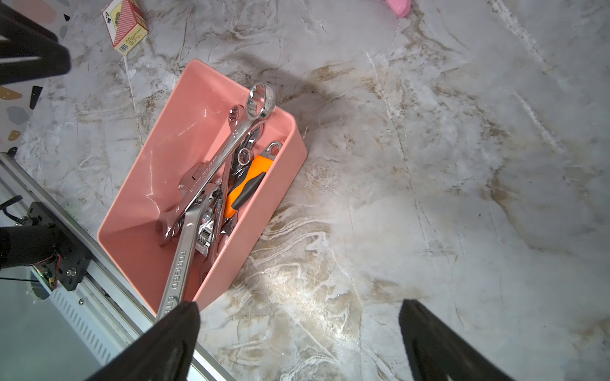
> Give the along-axis distance from the fingertip plane to the salmon-pink storage box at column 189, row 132.
about 21.8 centimeters
> Move the end effector until it points at the salmon-pink storage box — how far in each direction, sideways and vertical?
14.8 centimeters left and 2.5 centimeters up
